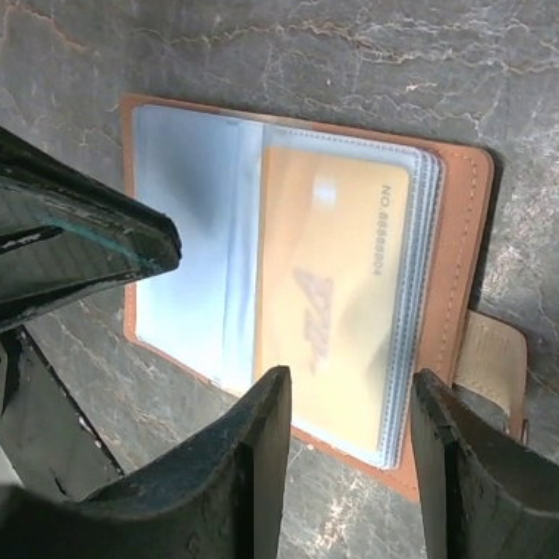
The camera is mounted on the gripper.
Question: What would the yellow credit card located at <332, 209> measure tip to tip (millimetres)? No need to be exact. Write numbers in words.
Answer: ninety-one millimetres

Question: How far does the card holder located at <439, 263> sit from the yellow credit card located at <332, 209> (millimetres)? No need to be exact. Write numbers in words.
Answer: thirty-eight millimetres

